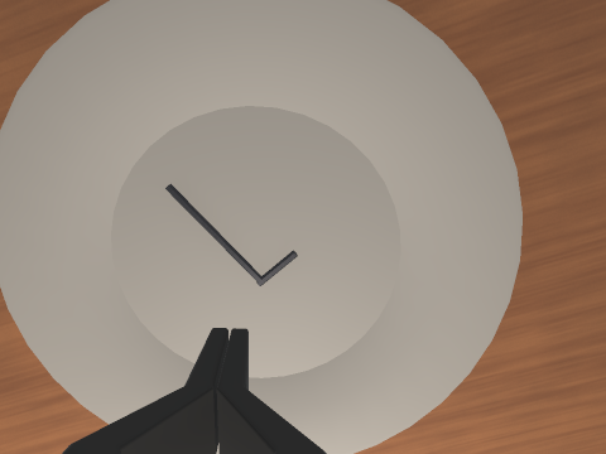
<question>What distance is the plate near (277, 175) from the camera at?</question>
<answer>203 mm</answer>
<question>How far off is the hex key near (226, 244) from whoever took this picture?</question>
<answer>210 mm</answer>
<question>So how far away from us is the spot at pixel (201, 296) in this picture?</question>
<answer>222 mm</answer>
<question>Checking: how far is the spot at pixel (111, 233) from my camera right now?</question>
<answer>210 mm</answer>
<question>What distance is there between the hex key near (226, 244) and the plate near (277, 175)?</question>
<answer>44 mm</answer>
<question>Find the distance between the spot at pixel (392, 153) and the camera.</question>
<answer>198 mm</answer>
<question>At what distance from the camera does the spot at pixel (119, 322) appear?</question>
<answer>222 mm</answer>
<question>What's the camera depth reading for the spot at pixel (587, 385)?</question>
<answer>250 mm</answer>
